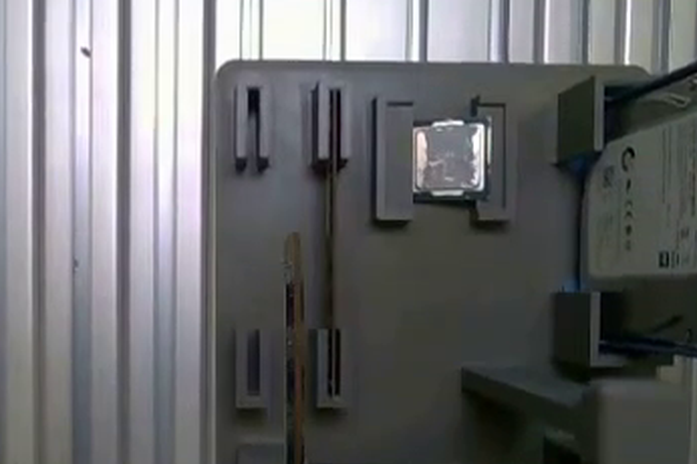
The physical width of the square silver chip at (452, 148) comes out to 3.1 centimetres.
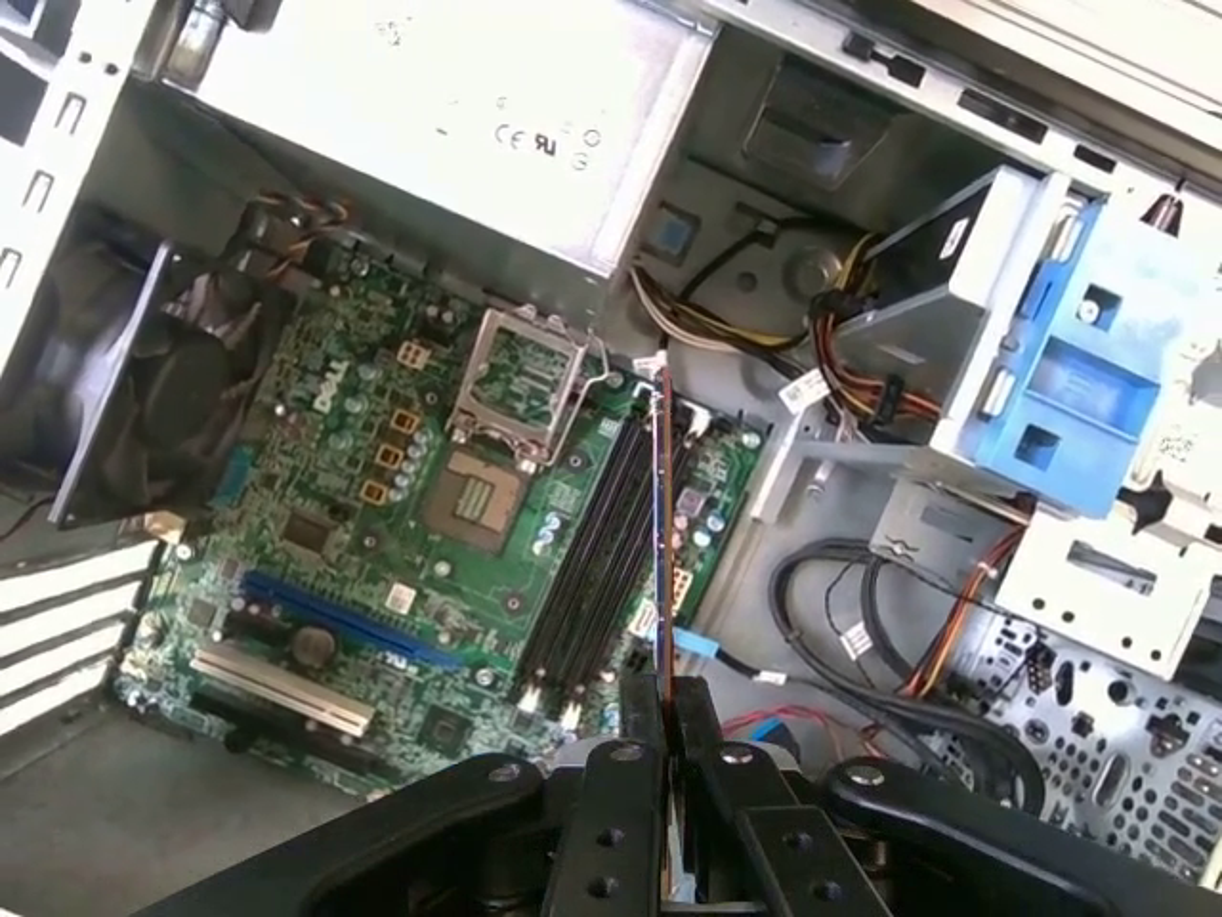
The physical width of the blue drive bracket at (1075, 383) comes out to 4.5 centimetres.
